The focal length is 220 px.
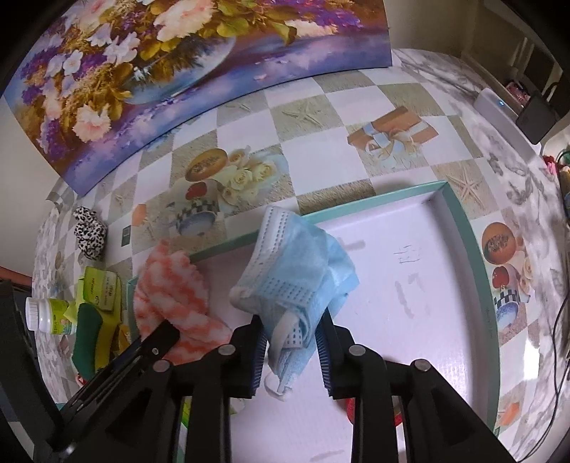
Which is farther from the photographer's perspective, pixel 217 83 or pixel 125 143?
pixel 125 143

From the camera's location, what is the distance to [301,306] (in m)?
0.095

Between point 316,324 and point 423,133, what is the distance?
0.214 meters

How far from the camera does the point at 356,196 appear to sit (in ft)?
0.566

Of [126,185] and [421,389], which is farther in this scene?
[126,185]

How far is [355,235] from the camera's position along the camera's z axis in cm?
16.2

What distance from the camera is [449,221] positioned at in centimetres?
14.4

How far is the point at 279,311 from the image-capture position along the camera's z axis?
0.096 metres

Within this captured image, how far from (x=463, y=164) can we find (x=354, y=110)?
0.421 feet

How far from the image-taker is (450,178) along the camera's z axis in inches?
6.22

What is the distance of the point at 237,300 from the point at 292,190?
0.373ft

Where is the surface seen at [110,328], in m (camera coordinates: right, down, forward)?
(-0.210, 0.091, 0.182)

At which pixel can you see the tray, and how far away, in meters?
[474, 249], 0.124 meters

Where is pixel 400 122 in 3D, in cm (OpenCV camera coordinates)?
(11.7, -13.4, 17.7)

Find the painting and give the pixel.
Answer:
[160,61]

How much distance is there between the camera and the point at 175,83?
19.0 centimetres

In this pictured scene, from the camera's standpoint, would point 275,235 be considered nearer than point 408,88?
Yes

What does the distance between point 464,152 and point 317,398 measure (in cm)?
27.4

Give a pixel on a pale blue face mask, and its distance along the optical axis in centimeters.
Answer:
[299, 271], 10.6 centimeters

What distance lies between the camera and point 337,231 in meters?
0.165
